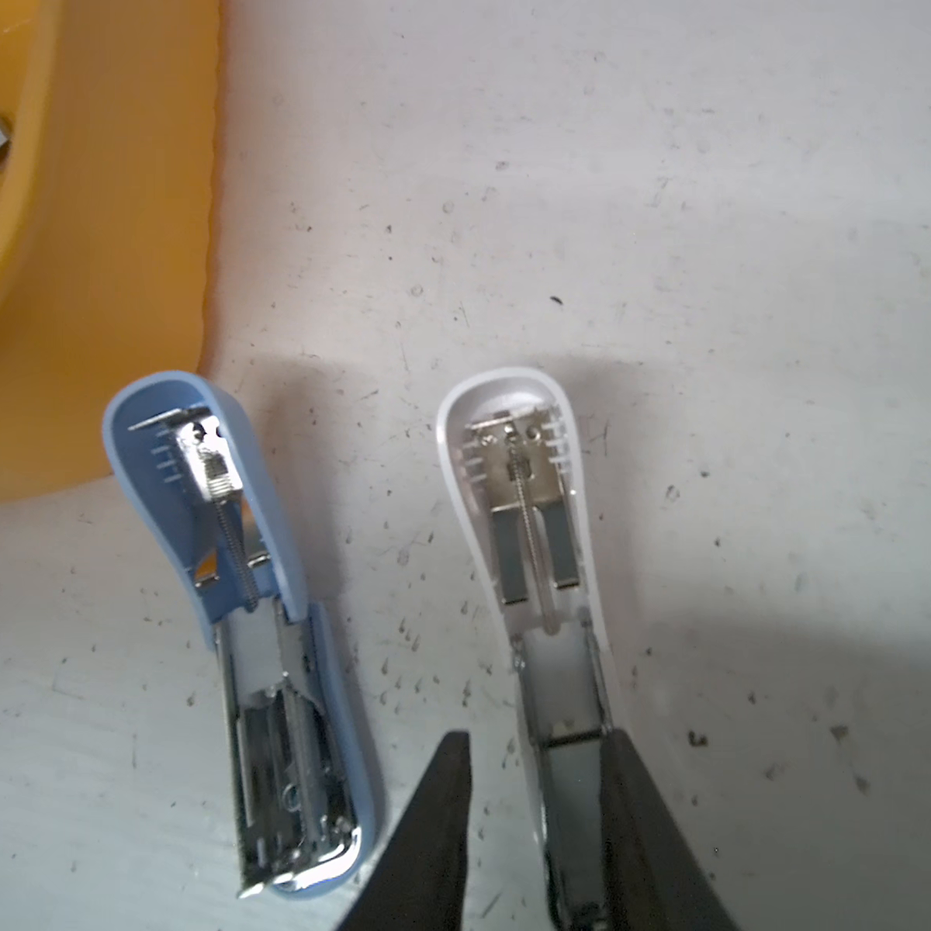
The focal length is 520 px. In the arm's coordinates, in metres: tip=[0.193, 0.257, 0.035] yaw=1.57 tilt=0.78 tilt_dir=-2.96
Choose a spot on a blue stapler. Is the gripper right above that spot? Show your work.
Blue stapler: pixel (251, 645)
Spot straight below the gripper: (542, 739)
Offset right in the image ≈ -0.066 m
Offset up in the image ≈ 0.017 m
Image right, in the arm's axes = (cos(yaw), sin(yaw)) = (cos(1.57), sin(1.57)) = (0.001, 1.000)
Image up, in the arm's axes = (-sin(yaw), cos(yaw)) = (-1.000, 0.001)
Move = offset right * image right + offset up * image up = -0.066 * (0.001, 1.000) + 0.017 * (-1.000, 0.001) = (-0.017, -0.066) m
New position = tip + move = (0.193, 0.257) + (-0.017, -0.066) = (0.176, 0.191) m
Length of the move = sqrt((-0.017)^2 + (-0.066)^2) = 0.068 m
Lined up (within 0.02 m)? 0.068 >= 0.02, so no
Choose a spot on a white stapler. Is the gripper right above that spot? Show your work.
White stapler: pixel (534, 524)
Spot straight below the gripper: (542, 739)
Offset right in the image ≈ 0.001 m
Offset up in the image ≈ 0.040 m
Image right, in the arm's axes = (cos(yaw), sin(yaw)) = (cos(1.57), sin(1.57)) = (0.001, 1.000)
Image up, in the arm's axes = (-sin(yaw), cos(yaw)) = (-1.000, 0.001)
Move = offset right * image right + offset up * image up = 0.001 * (0.001, 1.000) + 0.040 * (-1.000, 0.001) = (-0.040, 0.001) m
New position = tip + move = (0.193, 0.257) + (-0.040, 0.001) = (0.153, 0.258) m
Length of the move = sqrt((-0.040)^2 + 0.001^2) = 0.040 m
Lined up (within 0.02 m)? 0.040 >= 0.02, so no
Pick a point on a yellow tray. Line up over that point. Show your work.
Yellow tray: pixel (34, 242)
Spot straight below the gripper: (542, 739)
Offset right in the image ≈ -0.089 m
Offset up in the image ≈ 0.087 m
Image right, in the arm's axes = (cos(yaw), sin(yaw)) = (cos(1.57), sin(1.57)) = (0.001, 1.000)
Image up, in the arm's axes = (-sin(yaw), cos(yaw)) = (-1.000, 0.001)
Move = offset right * image right + offset up * image up = -0.089 * (0.001, 1.000) + 0.087 * (-1.000, 0.001) = (-0.087, -0.089) m
New position = tip + move = (0.193, 0.257) + (-0.087, -0.089) = (0.106, 0.168) m
Length of the move = sqrt((-0.087)^2 + (-0.089)^2) = 0.124 m
Lined up to begin with (within 0.02 m)? 0.124 >= 0.02, so no
